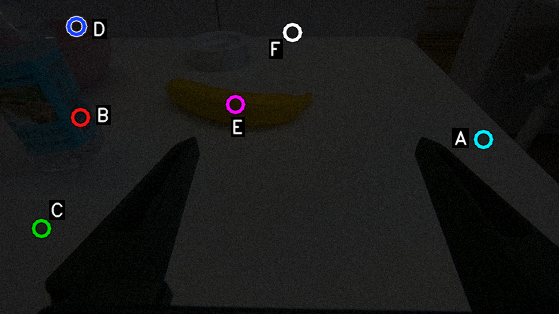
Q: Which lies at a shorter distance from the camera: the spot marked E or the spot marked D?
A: the spot marked E
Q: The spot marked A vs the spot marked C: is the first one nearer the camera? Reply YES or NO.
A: NO
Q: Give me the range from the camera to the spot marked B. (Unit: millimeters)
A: approx. 287 millimetres
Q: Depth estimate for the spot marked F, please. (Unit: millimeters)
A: approx. 616 millimetres
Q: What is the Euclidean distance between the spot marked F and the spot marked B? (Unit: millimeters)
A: approx. 467 millimetres
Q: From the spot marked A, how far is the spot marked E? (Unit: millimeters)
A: approx. 308 millimetres
